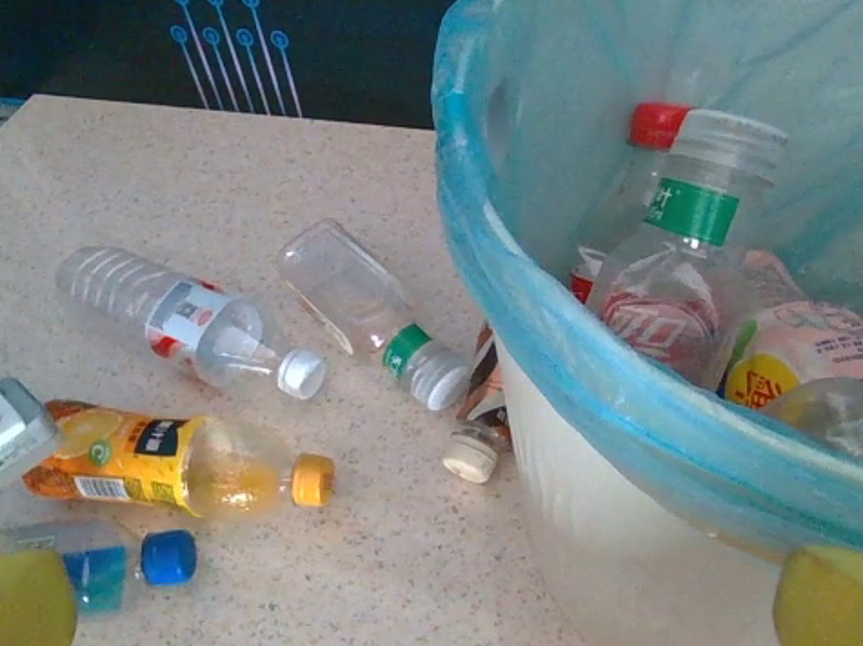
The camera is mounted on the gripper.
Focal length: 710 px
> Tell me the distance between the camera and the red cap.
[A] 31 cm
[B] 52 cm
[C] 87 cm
A
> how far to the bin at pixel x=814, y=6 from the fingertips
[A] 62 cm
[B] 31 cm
B
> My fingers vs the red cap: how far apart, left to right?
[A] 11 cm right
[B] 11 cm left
A
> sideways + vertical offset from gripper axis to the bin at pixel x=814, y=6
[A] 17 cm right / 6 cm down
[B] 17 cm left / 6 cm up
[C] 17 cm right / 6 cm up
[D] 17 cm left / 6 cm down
C
